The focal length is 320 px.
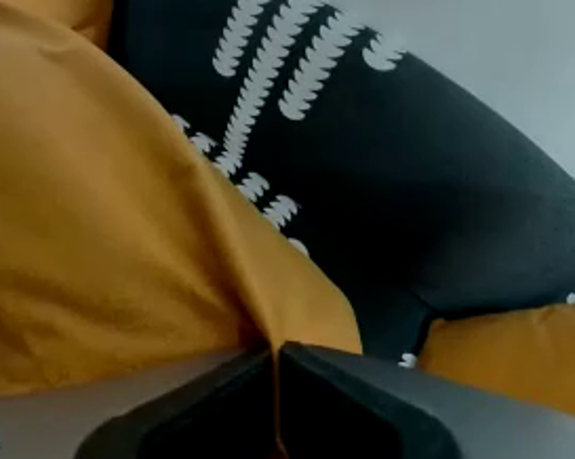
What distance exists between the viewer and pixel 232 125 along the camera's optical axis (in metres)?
0.52

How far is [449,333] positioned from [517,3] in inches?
17.64

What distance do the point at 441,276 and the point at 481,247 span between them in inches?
3.31

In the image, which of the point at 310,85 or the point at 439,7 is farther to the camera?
the point at 310,85

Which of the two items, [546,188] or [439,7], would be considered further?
[546,188]

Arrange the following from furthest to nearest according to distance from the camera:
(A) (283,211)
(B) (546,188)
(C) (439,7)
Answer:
(A) (283,211) → (B) (546,188) → (C) (439,7)

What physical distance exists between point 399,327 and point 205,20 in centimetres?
58.8

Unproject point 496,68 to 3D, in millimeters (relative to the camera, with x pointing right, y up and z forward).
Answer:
(265, 194, 327)

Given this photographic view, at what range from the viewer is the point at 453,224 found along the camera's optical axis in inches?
16.82

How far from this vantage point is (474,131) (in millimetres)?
362

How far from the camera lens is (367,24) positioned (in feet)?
1.24

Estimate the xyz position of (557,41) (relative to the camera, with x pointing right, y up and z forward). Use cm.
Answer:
(31.4, 20.5, 26.3)

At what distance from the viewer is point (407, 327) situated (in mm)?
513

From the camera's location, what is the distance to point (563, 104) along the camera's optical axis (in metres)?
0.30

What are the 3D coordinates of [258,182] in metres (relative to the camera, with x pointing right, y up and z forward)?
(-0.053, 0.085, 0.570)

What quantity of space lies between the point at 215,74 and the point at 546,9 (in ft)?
1.55

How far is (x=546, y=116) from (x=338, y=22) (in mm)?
304

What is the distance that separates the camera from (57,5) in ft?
1.23

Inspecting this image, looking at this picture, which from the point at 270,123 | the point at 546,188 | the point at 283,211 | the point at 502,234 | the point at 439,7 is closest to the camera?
the point at 439,7

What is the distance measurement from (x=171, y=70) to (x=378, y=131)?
0.39 metres

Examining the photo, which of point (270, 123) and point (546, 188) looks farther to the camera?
point (270, 123)

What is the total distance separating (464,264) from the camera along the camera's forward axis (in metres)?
0.45

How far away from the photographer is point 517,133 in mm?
356
